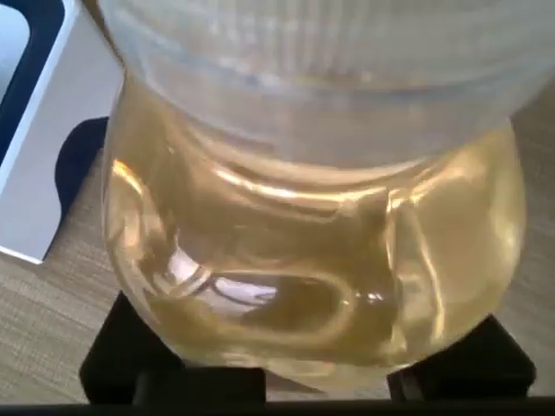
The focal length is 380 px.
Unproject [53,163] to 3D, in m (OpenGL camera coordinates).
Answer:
(-0.094, 0.019, -0.150)

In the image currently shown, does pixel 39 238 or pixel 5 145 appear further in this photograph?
pixel 39 238

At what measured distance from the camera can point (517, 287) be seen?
19.4cm

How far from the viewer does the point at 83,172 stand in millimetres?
176

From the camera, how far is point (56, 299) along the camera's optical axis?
0.574ft

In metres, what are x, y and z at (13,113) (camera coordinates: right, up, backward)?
(-0.098, 0.035, -0.131)

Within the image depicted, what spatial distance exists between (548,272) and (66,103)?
0.772 ft

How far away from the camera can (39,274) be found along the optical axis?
6.96 inches

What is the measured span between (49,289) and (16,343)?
0.03 metres

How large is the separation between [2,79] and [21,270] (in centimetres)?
9.4

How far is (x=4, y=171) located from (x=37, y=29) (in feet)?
0.18

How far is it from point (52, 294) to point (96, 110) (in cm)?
9.2

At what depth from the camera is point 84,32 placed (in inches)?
5.57

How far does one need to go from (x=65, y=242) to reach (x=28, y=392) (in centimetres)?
7.1

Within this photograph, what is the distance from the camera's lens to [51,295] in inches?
6.89

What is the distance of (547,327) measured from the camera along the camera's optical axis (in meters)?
0.19

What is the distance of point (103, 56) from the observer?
0.518 ft

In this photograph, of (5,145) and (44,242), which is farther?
(44,242)

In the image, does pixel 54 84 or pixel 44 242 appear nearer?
pixel 54 84

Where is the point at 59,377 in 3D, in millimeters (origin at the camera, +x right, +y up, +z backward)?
(-102, -79, -167)

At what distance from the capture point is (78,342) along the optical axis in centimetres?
17.1
